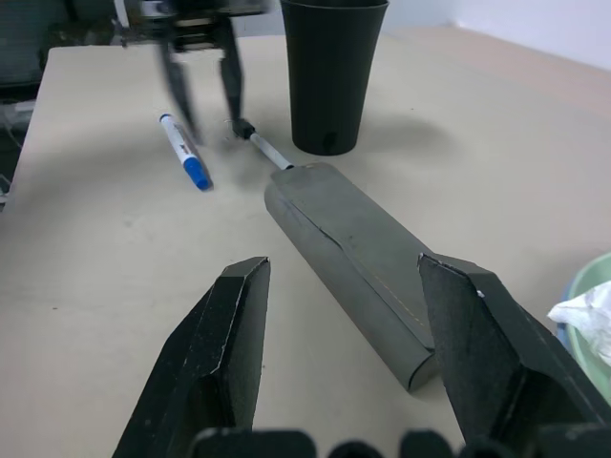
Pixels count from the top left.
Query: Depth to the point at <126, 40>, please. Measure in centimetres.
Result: roughly 25.5cm
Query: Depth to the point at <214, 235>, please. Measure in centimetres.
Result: roughly 23.8cm
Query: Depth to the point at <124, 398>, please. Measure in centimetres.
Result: roughly 15.6cm
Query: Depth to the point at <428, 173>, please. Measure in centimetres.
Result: roughly 30.1cm
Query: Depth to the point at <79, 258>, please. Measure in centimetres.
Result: roughly 21.9cm
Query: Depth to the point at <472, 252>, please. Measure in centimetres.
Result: roughly 23.0cm
